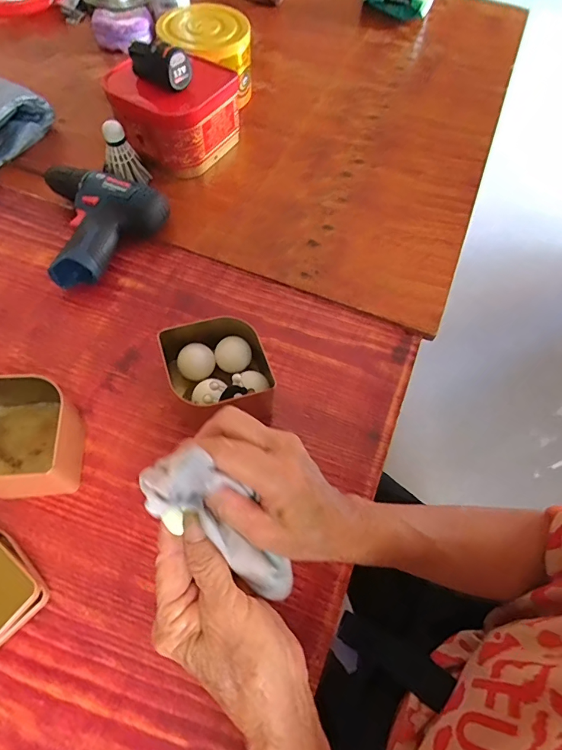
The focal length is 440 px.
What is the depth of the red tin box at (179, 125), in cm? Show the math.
Edge pixels: (103, 90), (238, 90)
True size ~ 18.9 cm
Size in the image = 238 - 103 = 135 px
Depth = focal length * true size / size in the image = 440 * 18.9 / 135 = 61.6 cm
